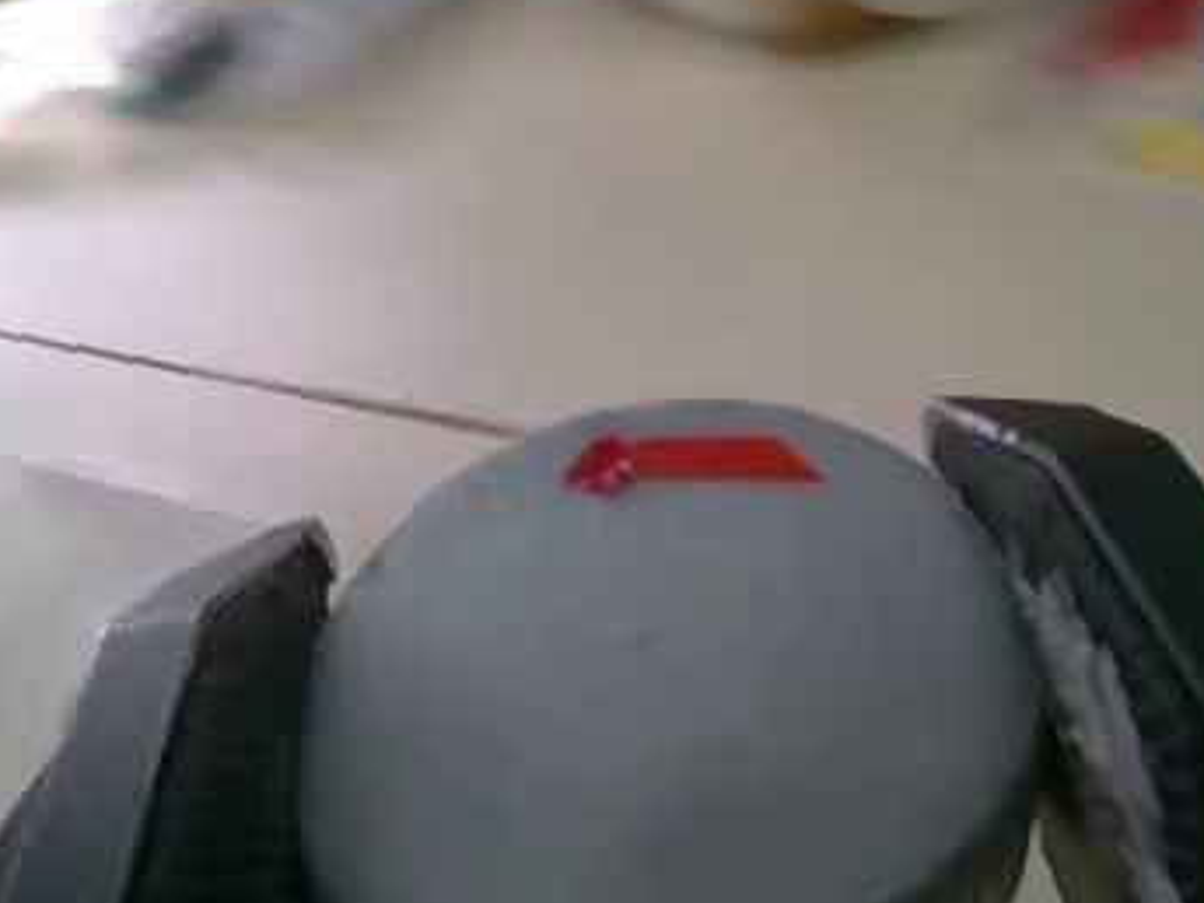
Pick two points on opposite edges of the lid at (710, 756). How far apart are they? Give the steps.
Physical size ≈ 4.2 cm
Edges: (306, 756), (1034, 756)
Apparent size = 1034 - 306 = 728 px
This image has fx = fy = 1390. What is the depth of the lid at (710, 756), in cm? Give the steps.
Depth = focal length * physical size / apparent size = 1390 * 4.2 / 728 = 8.0 cm
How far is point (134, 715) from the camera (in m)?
0.073
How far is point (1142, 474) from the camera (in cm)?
7.7
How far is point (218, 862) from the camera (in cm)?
7.1
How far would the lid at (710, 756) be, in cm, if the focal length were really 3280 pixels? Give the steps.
Depth = focal length * physical size / apparent size = 3280 * 4.2 / 728 = 18.9 cm
